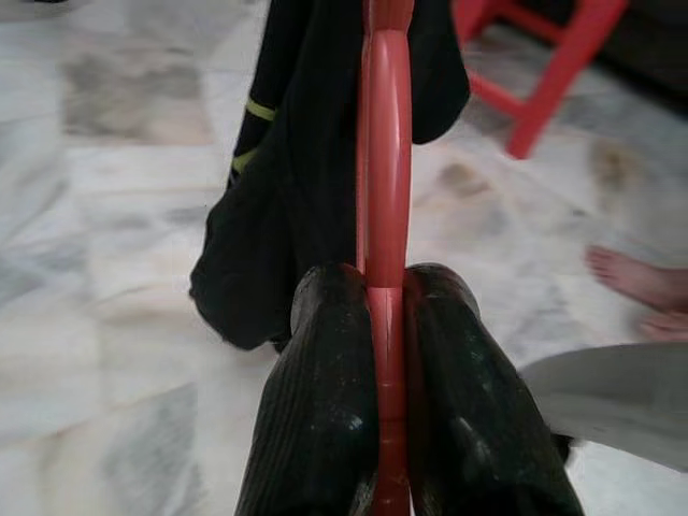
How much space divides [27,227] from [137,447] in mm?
466

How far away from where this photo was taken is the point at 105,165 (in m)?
0.858

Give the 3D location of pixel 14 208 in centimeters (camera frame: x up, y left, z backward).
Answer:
(10.8, 63.2, -81.1)

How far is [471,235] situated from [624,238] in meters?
0.378

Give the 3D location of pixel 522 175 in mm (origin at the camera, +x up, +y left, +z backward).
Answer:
(208, -411, -1010)

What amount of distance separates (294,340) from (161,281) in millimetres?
801

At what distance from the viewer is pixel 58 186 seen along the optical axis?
2.734ft

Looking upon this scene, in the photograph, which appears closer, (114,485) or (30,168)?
(114,485)

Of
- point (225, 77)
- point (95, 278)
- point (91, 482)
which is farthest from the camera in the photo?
point (225, 77)

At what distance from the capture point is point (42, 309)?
75.4 cm

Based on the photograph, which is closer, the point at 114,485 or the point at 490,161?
the point at 114,485

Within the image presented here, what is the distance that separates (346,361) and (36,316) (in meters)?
0.879

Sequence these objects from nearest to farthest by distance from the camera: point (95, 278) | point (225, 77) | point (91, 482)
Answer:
point (91, 482) < point (95, 278) < point (225, 77)

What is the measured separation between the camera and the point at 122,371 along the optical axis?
28.28 inches

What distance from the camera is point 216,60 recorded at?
3.270 ft

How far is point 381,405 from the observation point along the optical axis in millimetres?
74

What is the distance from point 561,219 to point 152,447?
933 mm

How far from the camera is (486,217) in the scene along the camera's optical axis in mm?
946

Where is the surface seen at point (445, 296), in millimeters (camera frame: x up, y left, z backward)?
(-5, -16, -73)

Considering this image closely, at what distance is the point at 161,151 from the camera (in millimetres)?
884

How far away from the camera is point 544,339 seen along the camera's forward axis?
85.5 centimetres

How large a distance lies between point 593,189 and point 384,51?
3.673 feet

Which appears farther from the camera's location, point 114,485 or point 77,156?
point 77,156
